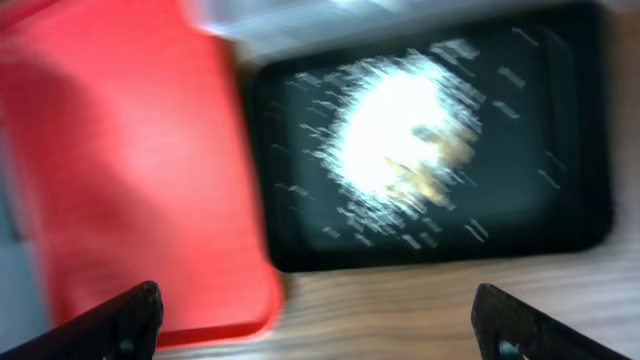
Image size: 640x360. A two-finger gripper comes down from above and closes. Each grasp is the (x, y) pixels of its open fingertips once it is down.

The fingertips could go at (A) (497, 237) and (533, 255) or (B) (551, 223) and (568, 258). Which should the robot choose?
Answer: B

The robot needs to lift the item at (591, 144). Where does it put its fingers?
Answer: [[546, 182], [621, 131]]

